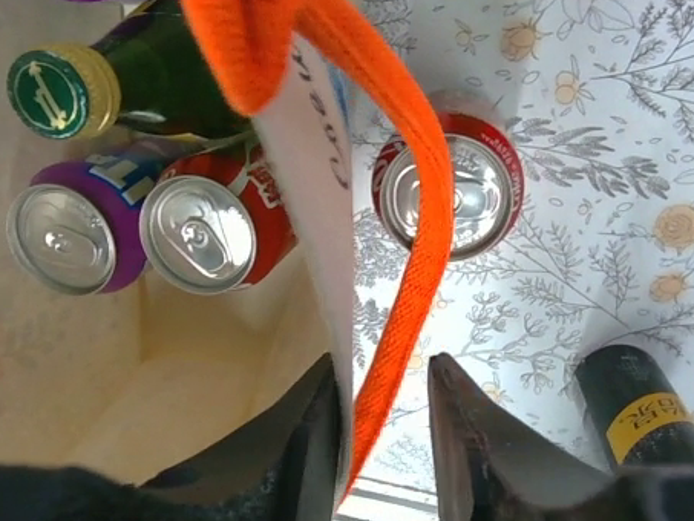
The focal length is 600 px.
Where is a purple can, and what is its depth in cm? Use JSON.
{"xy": [71, 232], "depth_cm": 26.7}
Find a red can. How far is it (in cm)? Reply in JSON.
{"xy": [218, 232], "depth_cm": 25.8}
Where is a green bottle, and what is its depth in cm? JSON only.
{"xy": [115, 75], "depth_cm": 19.3}
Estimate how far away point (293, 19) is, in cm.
10.2
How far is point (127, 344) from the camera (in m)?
0.370
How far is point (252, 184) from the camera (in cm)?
26.5
